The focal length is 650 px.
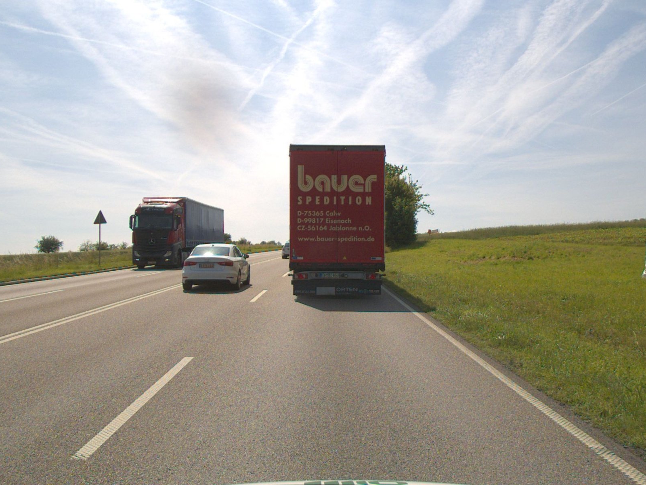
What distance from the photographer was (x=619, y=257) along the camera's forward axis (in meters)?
37.7

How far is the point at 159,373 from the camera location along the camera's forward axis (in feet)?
24.7

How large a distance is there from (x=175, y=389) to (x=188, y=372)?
753 mm

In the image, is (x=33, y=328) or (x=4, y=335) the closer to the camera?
(x=4, y=335)

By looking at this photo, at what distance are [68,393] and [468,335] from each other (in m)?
6.43

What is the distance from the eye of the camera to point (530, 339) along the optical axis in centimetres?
969

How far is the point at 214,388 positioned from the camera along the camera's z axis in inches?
271

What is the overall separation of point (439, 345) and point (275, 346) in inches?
96.8

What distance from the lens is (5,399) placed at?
634 centimetres

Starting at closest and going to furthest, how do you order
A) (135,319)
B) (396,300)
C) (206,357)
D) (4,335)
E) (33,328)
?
1. (206,357)
2. (4,335)
3. (33,328)
4. (135,319)
5. (396,300)

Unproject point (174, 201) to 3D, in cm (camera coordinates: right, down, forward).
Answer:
(-912, -238, 4008)

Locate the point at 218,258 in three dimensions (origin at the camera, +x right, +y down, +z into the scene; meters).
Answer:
(-2.97, 0.43, 18.47)

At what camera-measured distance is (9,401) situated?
6.23m

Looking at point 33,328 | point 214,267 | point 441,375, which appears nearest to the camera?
point 441,375

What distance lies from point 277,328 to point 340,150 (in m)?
6.71

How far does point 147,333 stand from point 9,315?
15.2 ft

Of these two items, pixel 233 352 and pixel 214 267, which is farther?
pixel 214 267

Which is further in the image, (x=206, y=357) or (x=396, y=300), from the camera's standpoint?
(x=396, y=300)

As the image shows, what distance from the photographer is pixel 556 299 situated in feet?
51.1

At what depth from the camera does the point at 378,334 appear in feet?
35.0

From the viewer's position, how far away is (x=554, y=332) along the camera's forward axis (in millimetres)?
10252

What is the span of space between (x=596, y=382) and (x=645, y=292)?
38.0ft

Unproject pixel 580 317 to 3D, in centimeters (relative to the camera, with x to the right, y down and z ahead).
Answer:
(495, 137, 1255)
